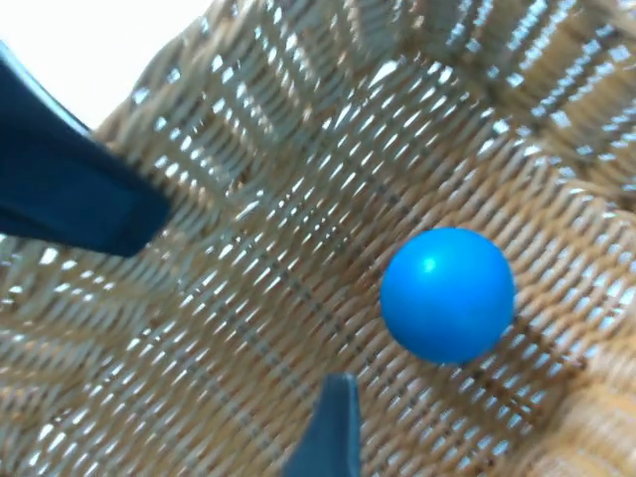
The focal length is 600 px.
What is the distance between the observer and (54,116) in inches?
6.41

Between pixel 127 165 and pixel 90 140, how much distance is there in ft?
0.040

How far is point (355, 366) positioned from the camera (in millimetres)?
248

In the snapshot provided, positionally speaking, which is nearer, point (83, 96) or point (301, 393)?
point (301, 393)

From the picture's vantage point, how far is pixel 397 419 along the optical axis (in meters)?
0.244

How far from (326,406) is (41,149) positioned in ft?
0.367

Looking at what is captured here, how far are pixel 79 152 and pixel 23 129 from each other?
15 millimetres

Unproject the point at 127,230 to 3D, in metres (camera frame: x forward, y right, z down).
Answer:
(0.184, -0.057, -0.008)

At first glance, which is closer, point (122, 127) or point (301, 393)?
point (122, 127)

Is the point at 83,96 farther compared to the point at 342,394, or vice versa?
the point at 83,96

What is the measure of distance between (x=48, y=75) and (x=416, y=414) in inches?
10.58

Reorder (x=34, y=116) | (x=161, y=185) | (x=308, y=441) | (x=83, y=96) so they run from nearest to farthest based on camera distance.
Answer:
(x=308, y=441) → (x=34, y=116) → (x=161, y=185) → (x=83, y=96)

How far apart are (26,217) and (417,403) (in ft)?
0.520

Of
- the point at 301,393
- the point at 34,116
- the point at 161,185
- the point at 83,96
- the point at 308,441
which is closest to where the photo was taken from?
the point at 308,441

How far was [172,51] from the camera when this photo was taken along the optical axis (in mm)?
174

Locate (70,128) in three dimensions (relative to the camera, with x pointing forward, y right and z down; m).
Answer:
(0.166, -0.067, -0.035)

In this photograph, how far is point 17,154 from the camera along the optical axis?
6.38 inches

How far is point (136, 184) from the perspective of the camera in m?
0.179

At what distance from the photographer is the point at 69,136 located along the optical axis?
166 millimetres

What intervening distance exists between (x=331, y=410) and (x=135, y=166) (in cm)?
11.3

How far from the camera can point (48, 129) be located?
0.536 ft

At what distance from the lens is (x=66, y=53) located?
1.119 feet

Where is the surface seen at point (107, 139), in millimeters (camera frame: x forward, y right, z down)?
(174, -60, -33)
